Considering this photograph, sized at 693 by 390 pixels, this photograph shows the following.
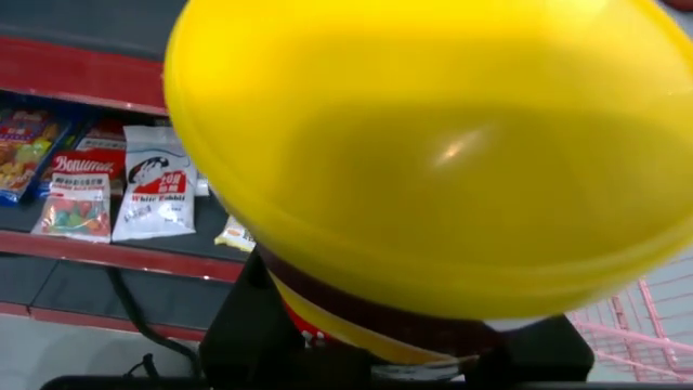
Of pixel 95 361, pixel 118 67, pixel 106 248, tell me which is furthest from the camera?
pixel 95 361

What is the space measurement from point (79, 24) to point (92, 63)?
43 millimetres

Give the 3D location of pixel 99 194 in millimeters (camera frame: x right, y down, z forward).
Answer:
(-438, -4, 627)

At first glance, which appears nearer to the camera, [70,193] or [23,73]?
[23,73]

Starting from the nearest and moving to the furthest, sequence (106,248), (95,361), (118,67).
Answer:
(118,67) → (106,248) → (95,361)

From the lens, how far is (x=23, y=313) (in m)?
0.926

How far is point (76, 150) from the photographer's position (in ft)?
2.212

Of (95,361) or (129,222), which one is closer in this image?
(129,222)

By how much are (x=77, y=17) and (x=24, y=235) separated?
20.20 inches

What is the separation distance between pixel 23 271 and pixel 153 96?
3.385 feet

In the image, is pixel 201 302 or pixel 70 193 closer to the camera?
pixel 70 193

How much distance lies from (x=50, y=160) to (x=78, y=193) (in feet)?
0.352

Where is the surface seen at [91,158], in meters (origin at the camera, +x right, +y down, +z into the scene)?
(-0.468, -0.070, 0.650)

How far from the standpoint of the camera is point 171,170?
0.653m

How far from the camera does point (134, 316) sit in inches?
36.42

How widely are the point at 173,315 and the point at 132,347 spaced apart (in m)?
0.134

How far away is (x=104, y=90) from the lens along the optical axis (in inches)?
10.90

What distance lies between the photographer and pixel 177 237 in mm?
637

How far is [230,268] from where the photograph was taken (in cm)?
63.8

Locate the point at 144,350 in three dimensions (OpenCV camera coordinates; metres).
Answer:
(-0.535, 0.408, 0.941)

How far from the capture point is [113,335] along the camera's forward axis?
37.51 inches

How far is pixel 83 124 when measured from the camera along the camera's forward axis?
72.2cm

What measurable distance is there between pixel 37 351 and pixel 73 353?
0.286 feet
